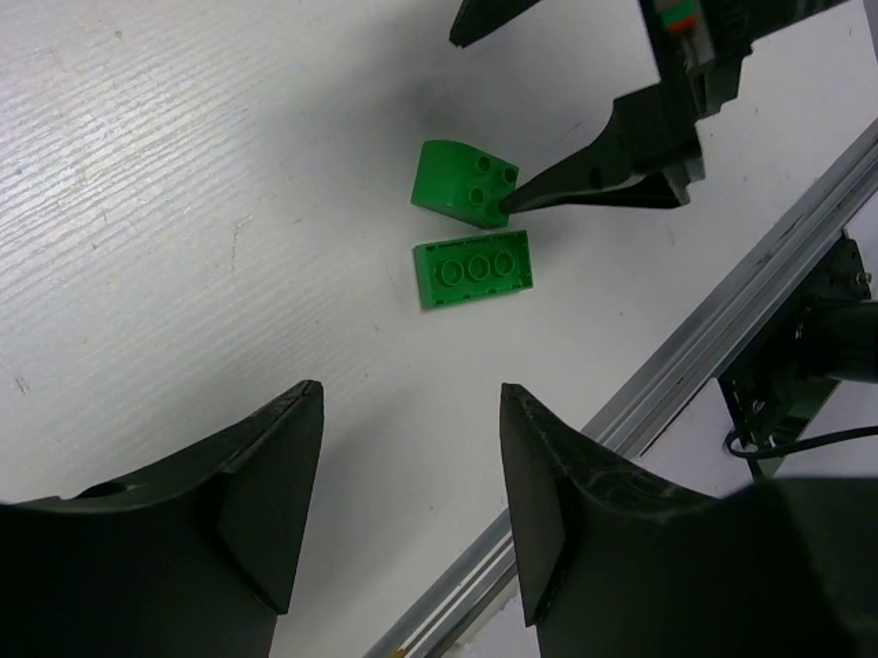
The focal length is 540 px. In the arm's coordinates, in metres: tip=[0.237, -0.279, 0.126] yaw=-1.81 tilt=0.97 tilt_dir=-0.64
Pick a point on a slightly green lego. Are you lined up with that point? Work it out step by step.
Slightly green lego: pixel (461, 184)
Going straight down, the gripper lands at: (297, 365)
Error right in the image ≈ 0.074 m
Error up in the image ≈ 0.086 m
Image right, in the arm's axes = (cos(yaw), sin(yaw)) = (cos(-1.81), sin(-1.81)) = (-0.237, -0.972)
Image up, in the arm's axes = (-sin(yaw), cos(yaw)) = (0.972, -0.237)
Move = error right × image right + error up × image up = 0.074 × (-0.237, -0.972) + 0.086 × (0.972, -0.237) = (0.066, -0.092) m
Target = tip + move = (0.237, -0.279) + (0.066, -0.092) = (0.303, -0.371) m
Length of the move = √(0.066² + (-0.092)²) = 0.113 m
Lined up (within 0.02 m)? 0.113 ≥ 0.02, so no
